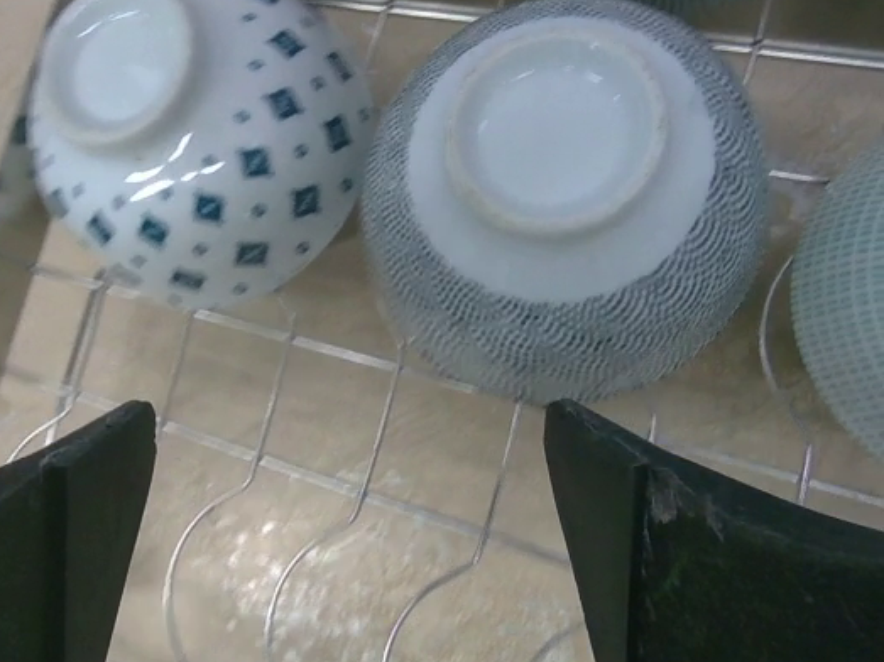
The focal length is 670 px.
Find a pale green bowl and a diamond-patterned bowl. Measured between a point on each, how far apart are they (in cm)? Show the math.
Pale green bowl: at (847, 294), depth ≈ 16.3 cm
Diamond-patterned bowl: at (191, 124), depth ≈ 17.5 cm
Offset across the image ≈ 17.2 cm
Depth offset = 17.5 − 16.3 = 1.2 cm
Total distance = √(offset across the image² + depth offset²) = √(17.2² + 1.2²) = 17.2 cm
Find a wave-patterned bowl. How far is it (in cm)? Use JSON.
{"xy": [565, 184], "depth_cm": 14.6}
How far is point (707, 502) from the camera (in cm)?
8.7
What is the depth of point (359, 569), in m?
0.249
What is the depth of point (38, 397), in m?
0.299
